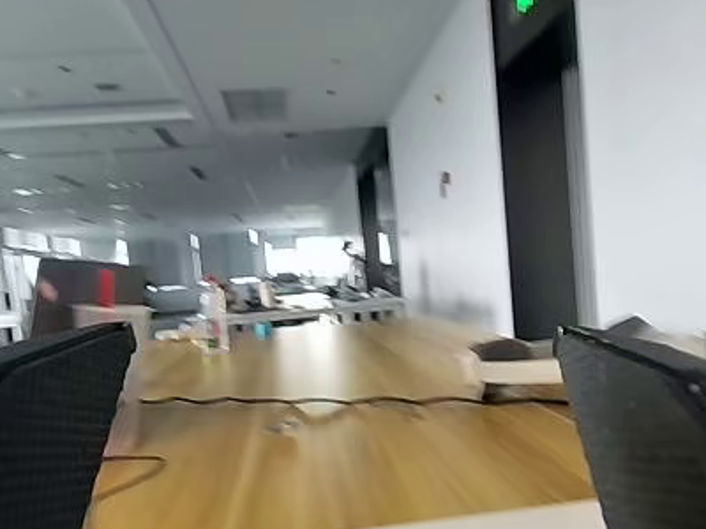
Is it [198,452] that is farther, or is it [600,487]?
[198,452]

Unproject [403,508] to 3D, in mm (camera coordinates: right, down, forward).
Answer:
(41, 197, 414)

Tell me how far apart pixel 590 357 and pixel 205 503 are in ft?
1.496

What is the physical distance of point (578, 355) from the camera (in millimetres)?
85

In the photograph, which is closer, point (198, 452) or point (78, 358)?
point (78, 358)

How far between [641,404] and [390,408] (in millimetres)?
666

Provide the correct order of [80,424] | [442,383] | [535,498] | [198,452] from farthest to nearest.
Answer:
[442,383]
[198,452]
[535,498]
[80,424]

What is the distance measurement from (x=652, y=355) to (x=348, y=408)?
0.686 meters

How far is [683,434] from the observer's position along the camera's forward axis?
5.9cm

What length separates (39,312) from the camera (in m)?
0.551

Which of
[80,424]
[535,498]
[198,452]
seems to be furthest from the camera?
[198,452]

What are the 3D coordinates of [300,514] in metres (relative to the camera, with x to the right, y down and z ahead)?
(-0.043, 0.204, 0.420)

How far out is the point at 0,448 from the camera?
6.0cm

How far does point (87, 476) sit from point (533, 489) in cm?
42.6

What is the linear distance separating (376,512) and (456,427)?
22.0 cm

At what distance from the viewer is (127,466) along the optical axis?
569mm

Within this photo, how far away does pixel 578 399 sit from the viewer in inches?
3.37

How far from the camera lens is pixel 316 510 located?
42.5cm

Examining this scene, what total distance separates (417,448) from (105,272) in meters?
0.419

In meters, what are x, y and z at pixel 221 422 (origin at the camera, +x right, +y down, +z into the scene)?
(-0.179, 0.215, 0.712)

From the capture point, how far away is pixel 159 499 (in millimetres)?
474

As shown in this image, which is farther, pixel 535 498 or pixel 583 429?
pixel 535 498

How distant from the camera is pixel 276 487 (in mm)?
480
